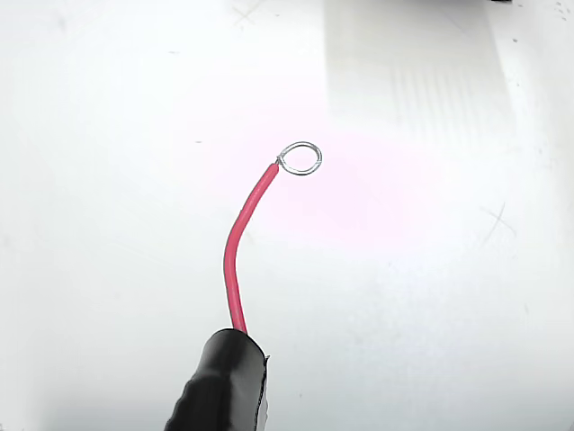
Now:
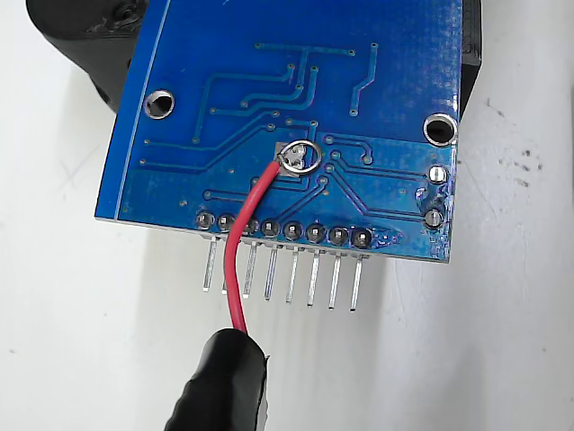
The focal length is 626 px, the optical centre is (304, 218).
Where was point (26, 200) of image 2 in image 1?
[207, 33]
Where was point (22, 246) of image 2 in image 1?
[207, 61]
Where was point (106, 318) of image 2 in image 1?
[302, 97]
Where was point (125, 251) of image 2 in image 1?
[311, 54]
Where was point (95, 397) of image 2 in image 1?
[298, 155]
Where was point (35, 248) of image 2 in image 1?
[222, 61]
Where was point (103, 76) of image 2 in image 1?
out of view
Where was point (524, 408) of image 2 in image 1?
out of view
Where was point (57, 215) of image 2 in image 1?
[241, 39]
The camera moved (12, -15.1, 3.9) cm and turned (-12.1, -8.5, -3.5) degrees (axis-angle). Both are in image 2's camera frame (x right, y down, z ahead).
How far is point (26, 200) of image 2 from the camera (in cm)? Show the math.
Match in image 1: (207, 33)
Lens distortion: too large to triangulate
Depth ≈ 23.9 cm
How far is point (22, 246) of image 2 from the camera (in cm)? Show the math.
Match in image 1: (207, 61)
Lens distortion: too large to triangulate
Depth ≈ 23.5 cm
